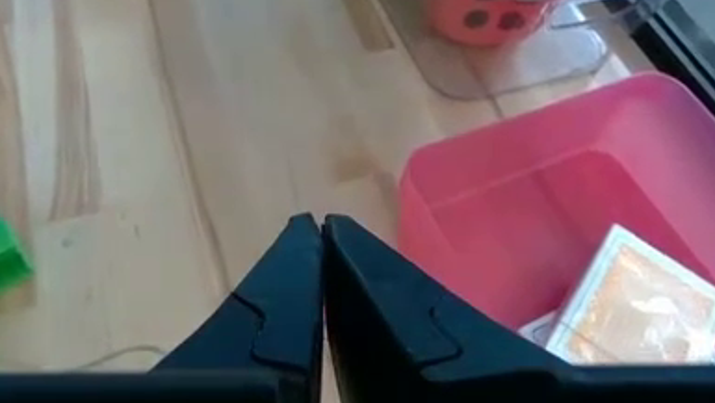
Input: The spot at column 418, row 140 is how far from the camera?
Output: 40.6 cm from the camera.
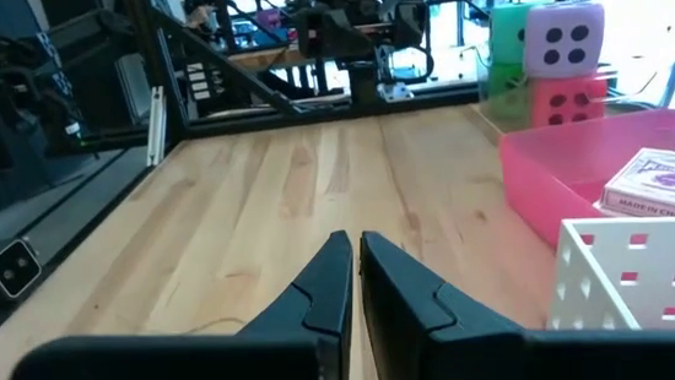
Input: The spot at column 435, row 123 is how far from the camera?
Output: 65.8 cm from the camera.
